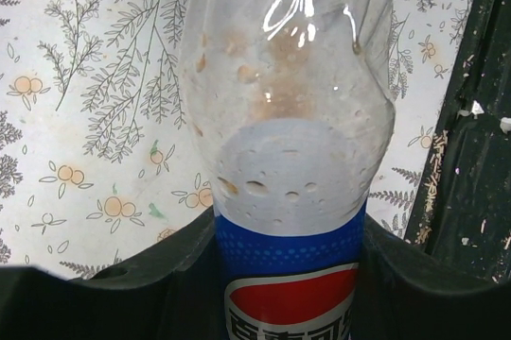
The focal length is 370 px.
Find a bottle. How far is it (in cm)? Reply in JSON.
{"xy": [290, 109], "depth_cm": 7.0}
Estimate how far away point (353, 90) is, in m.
0.071
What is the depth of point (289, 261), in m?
0.085
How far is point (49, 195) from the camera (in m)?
0.236
